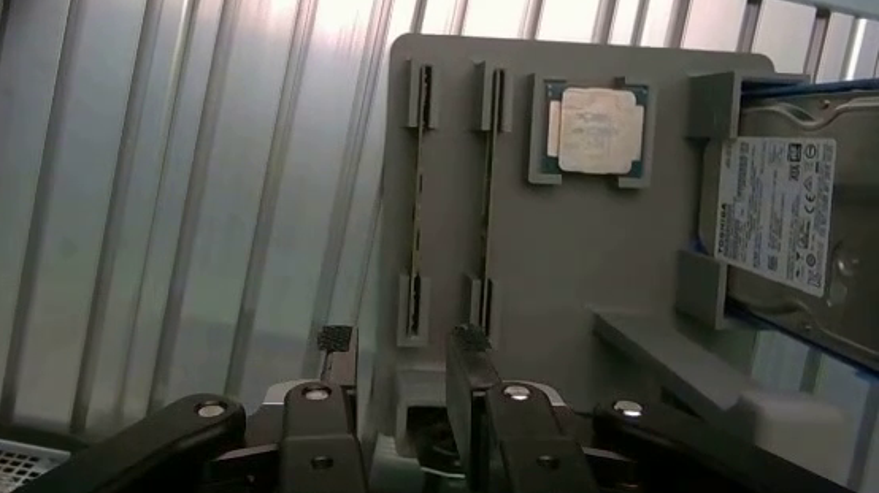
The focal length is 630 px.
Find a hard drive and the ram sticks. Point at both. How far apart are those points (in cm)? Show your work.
Hard drive: pixel (776, 214), depth ≈ 26.8 cm
Ram sticks: pixel (418, 198), depth ≈ 32.5 cm
Offset in the image plane ≈ 15.1 cm
Depth offset = 32.5 - 26.8 = 5.7 cm
Total distance = √(offset in the image plane² + depth offset²) = √(15.1² + 5.7²) = 16.1 cm
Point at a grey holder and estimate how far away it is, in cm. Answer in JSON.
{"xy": [449, 214], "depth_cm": 33.1}
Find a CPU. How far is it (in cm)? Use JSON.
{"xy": [594, 130], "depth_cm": 31.9}
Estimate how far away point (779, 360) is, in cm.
35.0
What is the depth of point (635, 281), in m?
0.335
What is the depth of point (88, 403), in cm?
33.6
